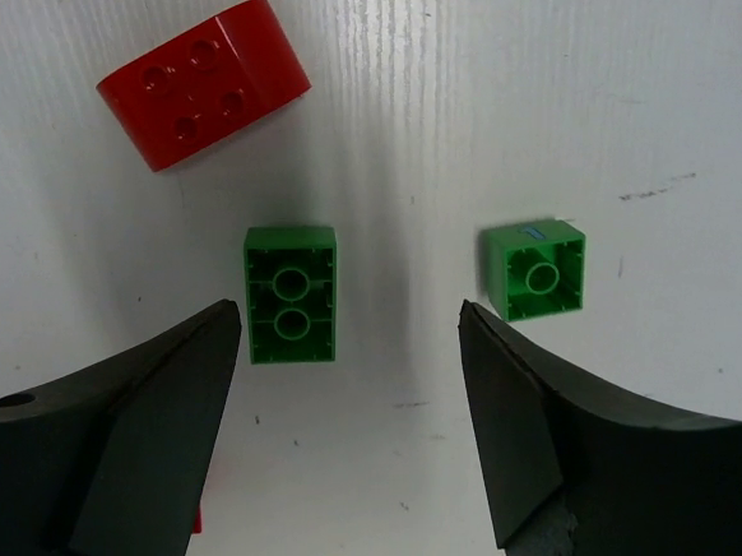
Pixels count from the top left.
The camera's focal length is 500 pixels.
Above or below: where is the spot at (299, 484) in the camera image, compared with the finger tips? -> Below
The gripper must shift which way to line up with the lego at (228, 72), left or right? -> Left
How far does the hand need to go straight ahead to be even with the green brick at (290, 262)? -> 2.8 cm
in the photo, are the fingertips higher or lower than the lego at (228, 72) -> Lower
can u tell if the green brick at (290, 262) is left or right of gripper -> Left
